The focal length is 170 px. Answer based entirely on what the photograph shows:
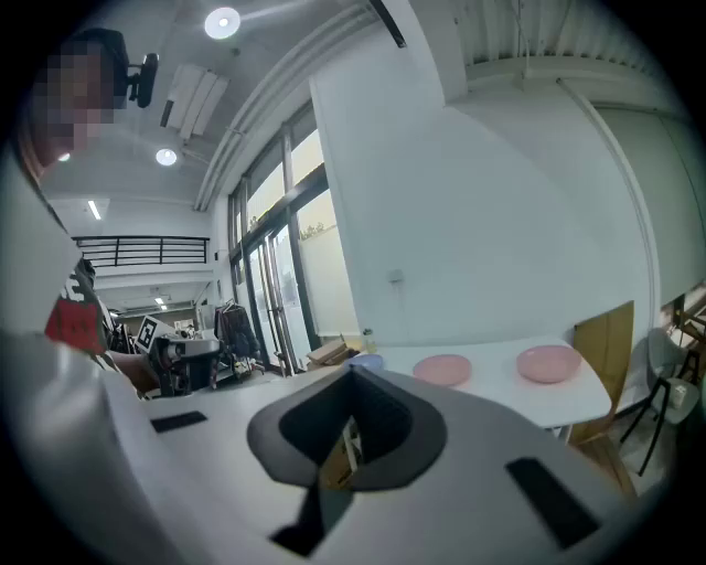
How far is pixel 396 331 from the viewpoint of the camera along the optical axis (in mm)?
1129

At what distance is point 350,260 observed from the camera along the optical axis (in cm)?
128.4

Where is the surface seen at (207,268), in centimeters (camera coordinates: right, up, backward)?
(-406.5, 39.1, -368.6)

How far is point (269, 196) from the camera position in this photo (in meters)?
2.543

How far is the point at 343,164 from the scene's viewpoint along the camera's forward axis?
4.192 feet

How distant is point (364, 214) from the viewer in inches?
47.28

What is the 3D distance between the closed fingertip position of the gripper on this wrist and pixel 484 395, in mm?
631

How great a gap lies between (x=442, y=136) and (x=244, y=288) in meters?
3.910

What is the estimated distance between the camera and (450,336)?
3.038 ft

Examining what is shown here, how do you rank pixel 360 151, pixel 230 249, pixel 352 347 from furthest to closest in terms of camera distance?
1. pixel 230 249
2. pixel 352 347
3. pixel 360 151

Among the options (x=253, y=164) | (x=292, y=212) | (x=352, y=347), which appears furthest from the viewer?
(x=253, y=164)

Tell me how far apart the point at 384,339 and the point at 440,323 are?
0.420m

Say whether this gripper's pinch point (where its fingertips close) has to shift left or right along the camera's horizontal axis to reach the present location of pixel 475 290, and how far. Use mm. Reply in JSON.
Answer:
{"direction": "right", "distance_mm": 693}

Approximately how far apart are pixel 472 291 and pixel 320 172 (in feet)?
6.300

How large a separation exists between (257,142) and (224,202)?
6.716ft

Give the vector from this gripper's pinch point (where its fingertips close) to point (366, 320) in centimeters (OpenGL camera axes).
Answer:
(8.6, -23.1, -112.9)

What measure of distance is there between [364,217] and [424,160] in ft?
1.914

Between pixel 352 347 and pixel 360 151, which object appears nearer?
pixel 360 151

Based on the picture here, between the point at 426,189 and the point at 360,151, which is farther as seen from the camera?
the point at 360,151

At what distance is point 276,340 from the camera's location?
251.2cm

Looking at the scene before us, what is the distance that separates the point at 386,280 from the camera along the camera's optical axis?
1147mm

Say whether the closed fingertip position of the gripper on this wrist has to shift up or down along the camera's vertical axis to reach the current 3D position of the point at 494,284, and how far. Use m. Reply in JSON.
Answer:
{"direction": "up", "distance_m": 0.046}

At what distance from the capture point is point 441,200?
35.52 inches

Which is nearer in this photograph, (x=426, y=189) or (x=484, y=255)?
(x=484, y=255)

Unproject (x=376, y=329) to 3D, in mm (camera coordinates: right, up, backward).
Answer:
(153, -347, -1214)

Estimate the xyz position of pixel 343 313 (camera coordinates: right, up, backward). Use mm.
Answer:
(-137, -337, -1788)

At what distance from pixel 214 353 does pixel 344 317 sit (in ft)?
5.195
